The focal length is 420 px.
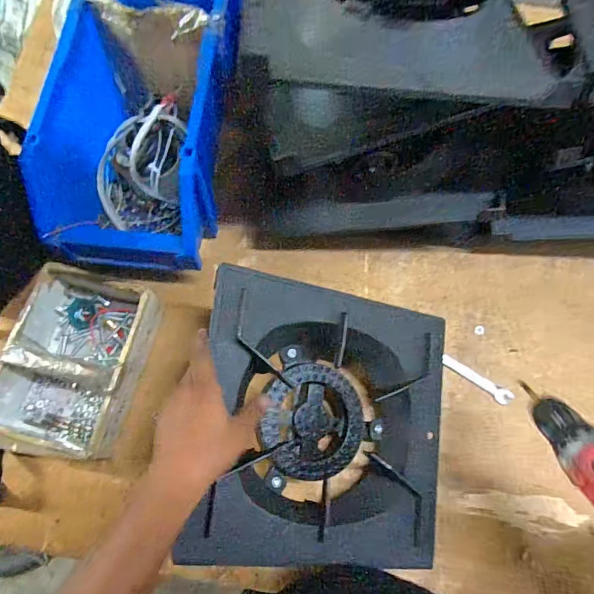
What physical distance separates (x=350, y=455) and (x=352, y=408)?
0.180 ft

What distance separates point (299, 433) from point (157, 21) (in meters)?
0.54

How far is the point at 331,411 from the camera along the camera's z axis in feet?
1.65

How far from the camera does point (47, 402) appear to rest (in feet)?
1.75

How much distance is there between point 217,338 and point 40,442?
0.24m

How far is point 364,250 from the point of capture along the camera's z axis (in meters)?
0.65

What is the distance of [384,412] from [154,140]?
0.49 m

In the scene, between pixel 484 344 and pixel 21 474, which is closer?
pixel 21 474

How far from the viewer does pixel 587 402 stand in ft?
1.86

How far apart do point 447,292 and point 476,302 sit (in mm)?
42

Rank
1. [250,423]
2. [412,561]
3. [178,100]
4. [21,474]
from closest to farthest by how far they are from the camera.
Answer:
[250,423]
[412,561]
[21,474]
[178,100]

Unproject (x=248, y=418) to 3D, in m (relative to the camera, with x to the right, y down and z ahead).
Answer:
(-0.049, 0.121, 0.402)

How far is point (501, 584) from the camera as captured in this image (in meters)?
0.48

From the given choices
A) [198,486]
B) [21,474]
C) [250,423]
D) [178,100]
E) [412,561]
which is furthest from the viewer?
[178,100]

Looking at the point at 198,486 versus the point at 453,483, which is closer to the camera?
the point at 198,486

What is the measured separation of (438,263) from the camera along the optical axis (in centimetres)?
64.4

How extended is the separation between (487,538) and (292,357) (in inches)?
12.51

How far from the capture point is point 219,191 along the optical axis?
0.61 m

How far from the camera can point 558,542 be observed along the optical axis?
0.49 m

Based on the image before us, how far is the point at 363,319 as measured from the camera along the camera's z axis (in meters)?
0.50

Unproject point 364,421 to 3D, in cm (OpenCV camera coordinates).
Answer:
(8.1, 15.6, 51.5)

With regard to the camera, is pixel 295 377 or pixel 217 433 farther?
pixel 295 377

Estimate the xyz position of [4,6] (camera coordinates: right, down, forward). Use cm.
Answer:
(-71.9, -70.0, 105.8)
